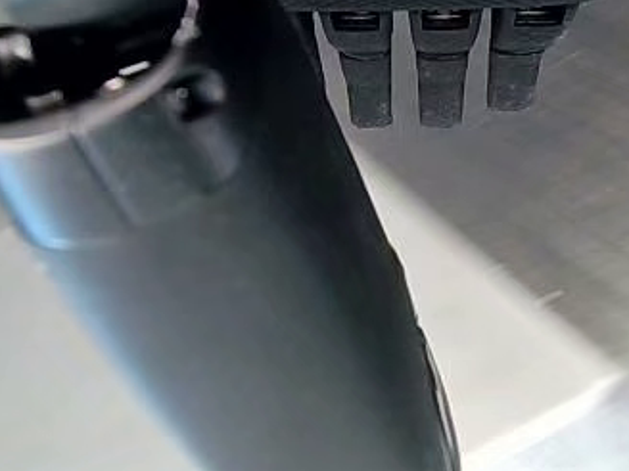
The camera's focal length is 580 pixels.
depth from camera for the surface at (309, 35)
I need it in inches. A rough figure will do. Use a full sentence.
The range from the camera to the surface at (309, 35) is 4 in.

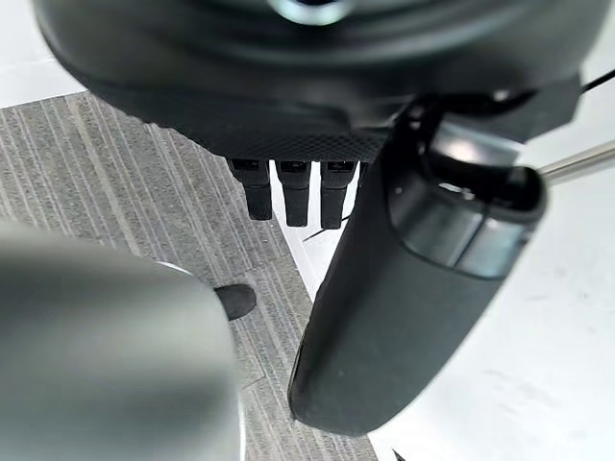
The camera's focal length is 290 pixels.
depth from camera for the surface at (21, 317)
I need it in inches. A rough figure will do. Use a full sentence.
The range from the camera to the surface at (21, 317) is 3 in.

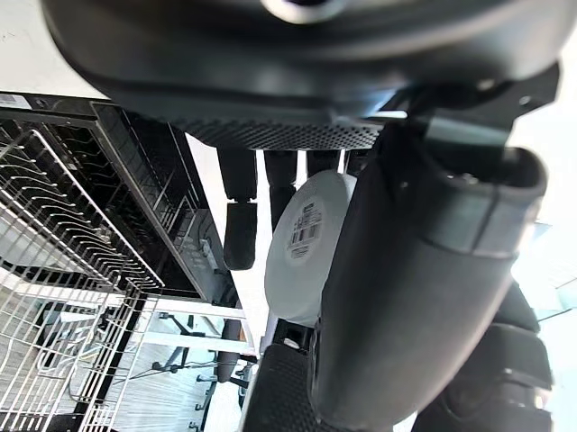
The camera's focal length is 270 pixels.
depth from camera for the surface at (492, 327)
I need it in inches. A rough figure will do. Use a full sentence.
The range from the camera to the surface at (492, 327) is 4 in.

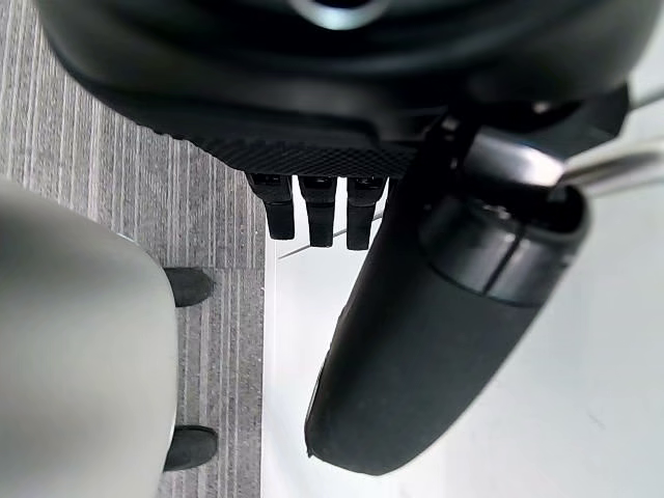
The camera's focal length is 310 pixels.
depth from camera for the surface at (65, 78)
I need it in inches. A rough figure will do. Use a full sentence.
The range from the camera to the surface at (65, 78) is 20 in.

